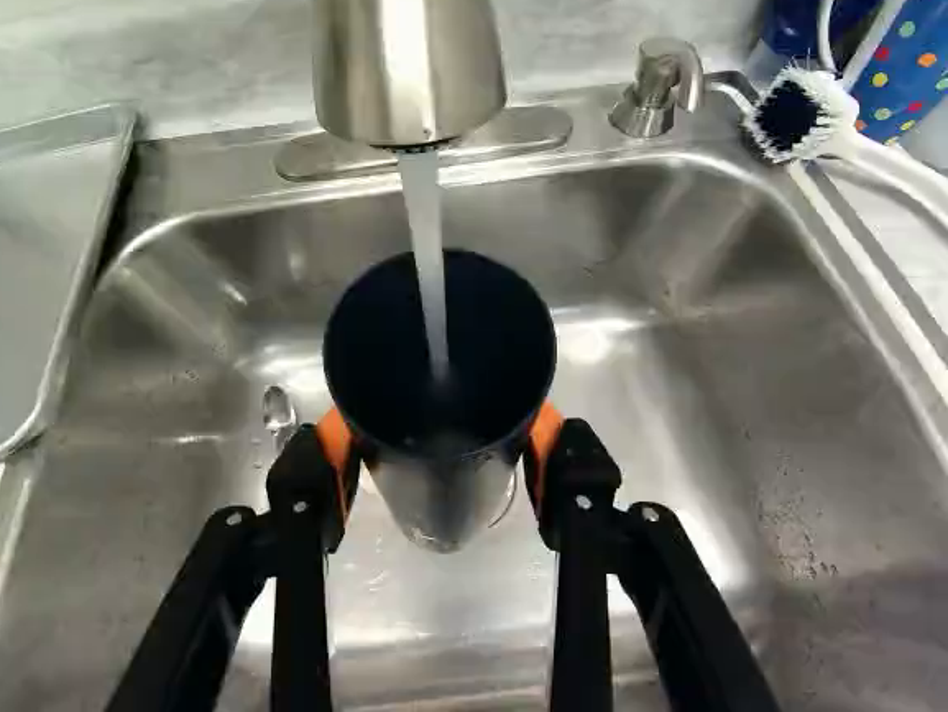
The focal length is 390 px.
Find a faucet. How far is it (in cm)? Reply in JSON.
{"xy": [406, 38], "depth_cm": 9.0}
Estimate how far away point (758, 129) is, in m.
0.308
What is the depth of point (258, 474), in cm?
42.1
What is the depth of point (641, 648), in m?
0.330
